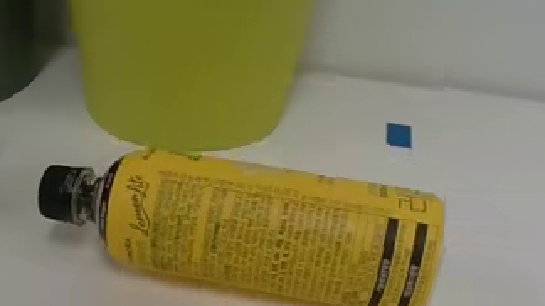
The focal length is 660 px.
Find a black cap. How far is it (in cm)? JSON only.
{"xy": [58, 189], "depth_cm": 35.2}
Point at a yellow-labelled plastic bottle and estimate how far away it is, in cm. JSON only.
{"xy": [303, 237], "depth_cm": 31.2}
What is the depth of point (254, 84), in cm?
45.3
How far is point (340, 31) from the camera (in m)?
0.57
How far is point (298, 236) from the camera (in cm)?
31.3
